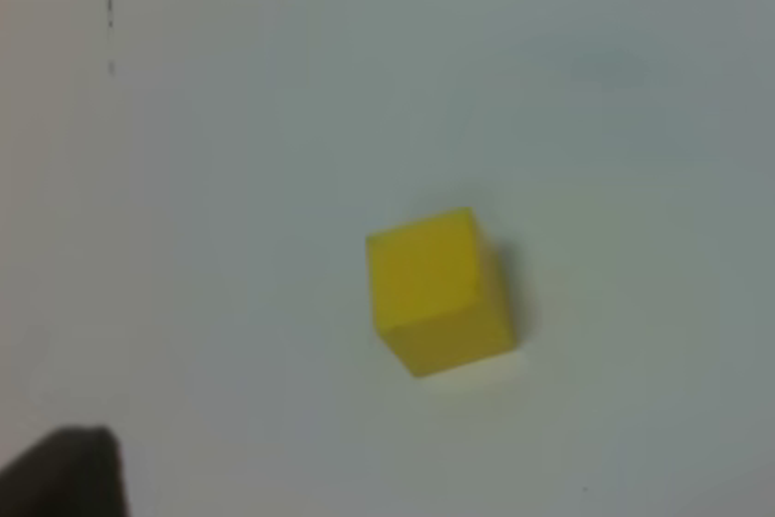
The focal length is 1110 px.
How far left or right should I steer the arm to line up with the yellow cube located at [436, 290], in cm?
Estimate: 1.9cm left.
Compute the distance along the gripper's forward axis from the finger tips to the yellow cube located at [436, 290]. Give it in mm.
Approximately 246mm.
